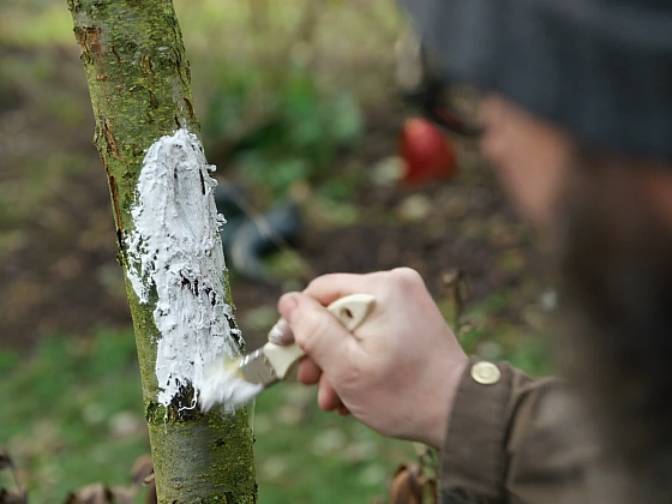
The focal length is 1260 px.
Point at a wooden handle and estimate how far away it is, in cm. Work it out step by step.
Location: (345, 316)
Endpoints: (271, 365), (372, 297)
Size in pixels = √((372 - 271)² + (365 - 297)²) = 122 px
Actual size ≈ 7.5 cm
Distance = focal length · actual size / size in pixels = 1260 · 7.5 / 122 = 77.5 cm
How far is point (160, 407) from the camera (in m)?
0.72
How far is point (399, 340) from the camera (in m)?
0.76
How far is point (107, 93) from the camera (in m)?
0.69
